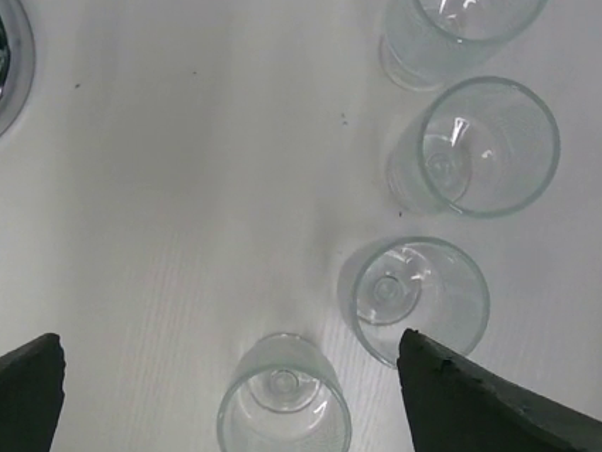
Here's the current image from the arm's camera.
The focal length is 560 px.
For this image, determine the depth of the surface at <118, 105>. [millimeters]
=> Roughly 383 millimeters from the viewpoint.
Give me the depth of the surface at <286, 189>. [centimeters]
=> Around 38.6 centimeters.
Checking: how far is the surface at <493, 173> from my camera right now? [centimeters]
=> About 39.0 centimeters from the camera.
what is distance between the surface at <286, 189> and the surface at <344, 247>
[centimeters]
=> Looks like 5.6 centimeters.
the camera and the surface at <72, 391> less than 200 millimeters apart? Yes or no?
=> No.
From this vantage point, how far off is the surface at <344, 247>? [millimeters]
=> Its depth is about 386 millimeters.
